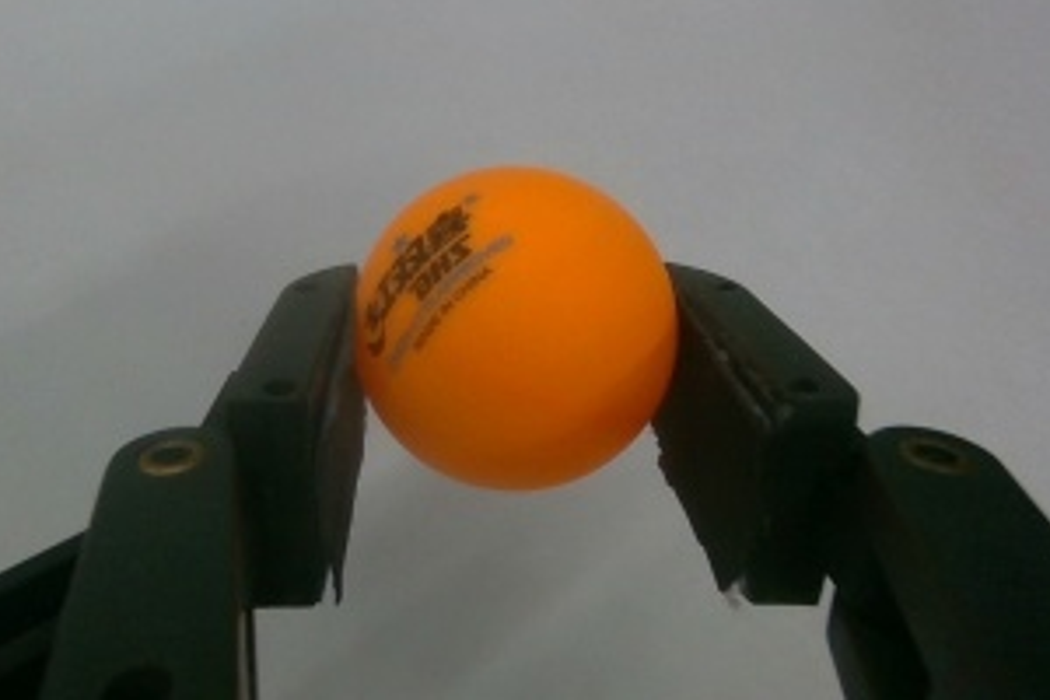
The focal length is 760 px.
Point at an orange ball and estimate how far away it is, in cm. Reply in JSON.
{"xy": [512, 285], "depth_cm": 7.3}
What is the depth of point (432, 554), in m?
0.16
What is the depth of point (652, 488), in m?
0.17
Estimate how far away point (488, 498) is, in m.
0.16
